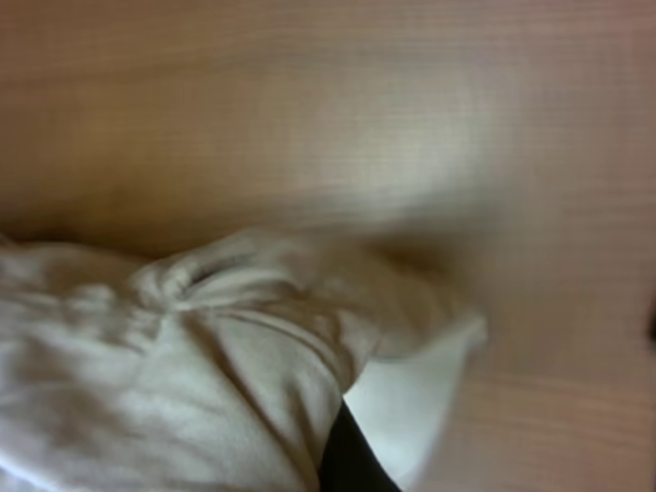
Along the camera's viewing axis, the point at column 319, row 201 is 0.305 metres out.
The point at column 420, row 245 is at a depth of 0.293 metres.
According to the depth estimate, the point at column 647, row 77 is 0.258 metres from the camera.
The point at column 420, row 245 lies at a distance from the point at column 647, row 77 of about 0.155 metres.
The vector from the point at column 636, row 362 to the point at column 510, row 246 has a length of 0.097 metres.
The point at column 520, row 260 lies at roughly 0.280 metres from the camera.
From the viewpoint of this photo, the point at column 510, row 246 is 0.281 metres away.
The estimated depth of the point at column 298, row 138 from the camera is 0.304 metres.
